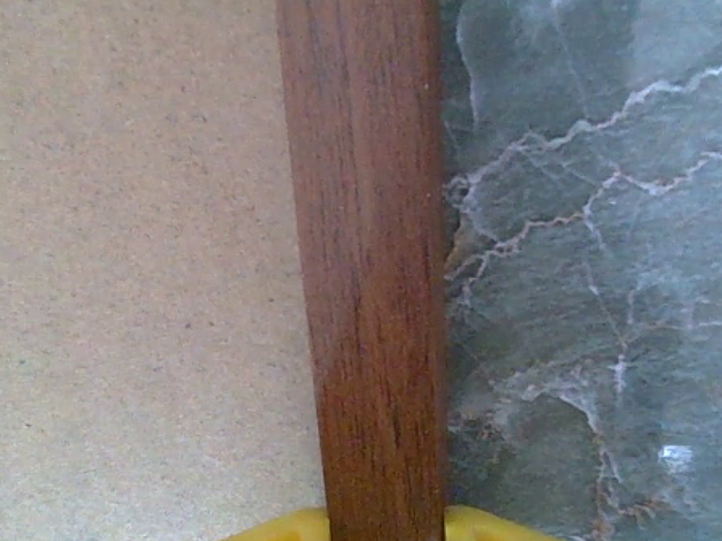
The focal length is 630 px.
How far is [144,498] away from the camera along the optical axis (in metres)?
0.109

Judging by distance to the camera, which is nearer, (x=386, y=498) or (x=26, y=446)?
(x=386, y=498)

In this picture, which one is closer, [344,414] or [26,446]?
[344,414]

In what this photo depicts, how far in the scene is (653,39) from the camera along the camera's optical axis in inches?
2.82

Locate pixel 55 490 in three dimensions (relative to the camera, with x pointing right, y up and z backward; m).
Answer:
(-0.054, -0.039, -0.113)

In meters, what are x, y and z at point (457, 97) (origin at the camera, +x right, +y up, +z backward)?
(0.012, 0.021, -0.078)

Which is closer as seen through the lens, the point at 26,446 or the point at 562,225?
the point at 562,225

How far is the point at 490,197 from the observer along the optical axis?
0.081 m

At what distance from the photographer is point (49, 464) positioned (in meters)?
0.111

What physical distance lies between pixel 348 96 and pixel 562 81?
0.085 ft

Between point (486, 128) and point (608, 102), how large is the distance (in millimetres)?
15

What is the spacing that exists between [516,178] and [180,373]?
0.059 m

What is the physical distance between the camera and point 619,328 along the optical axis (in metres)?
0.083

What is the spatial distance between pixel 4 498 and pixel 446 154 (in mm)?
102

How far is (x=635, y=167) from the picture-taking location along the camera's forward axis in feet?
0.250

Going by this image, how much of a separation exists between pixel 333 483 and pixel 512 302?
0.113 ft

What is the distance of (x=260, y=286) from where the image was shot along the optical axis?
92mm

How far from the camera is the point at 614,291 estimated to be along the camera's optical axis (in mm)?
81

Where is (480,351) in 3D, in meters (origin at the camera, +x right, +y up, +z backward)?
(0.017, -0.011, -0.088)

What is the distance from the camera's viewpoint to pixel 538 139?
7.8 centimetres
